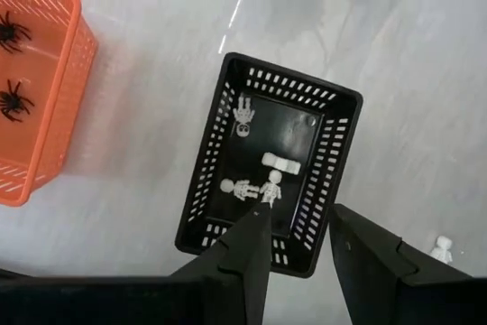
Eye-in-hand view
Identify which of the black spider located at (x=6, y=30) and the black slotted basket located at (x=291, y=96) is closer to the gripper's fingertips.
The black slotted basket
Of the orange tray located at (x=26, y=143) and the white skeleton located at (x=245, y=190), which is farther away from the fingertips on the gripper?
The orange tray
